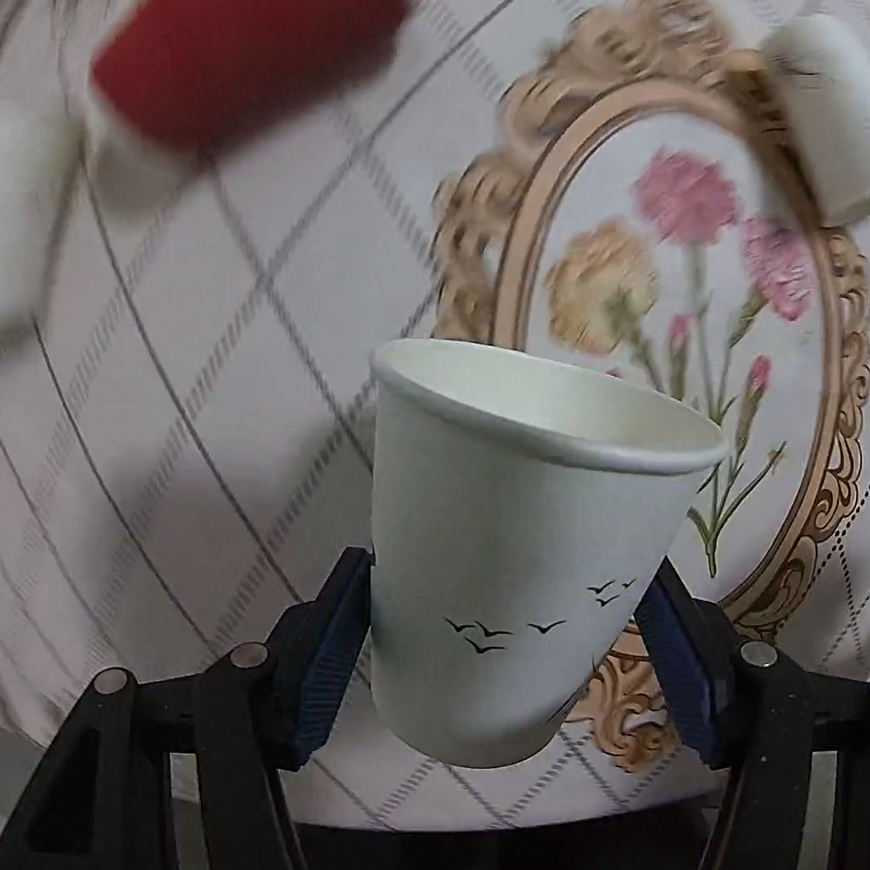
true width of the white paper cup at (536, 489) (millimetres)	54
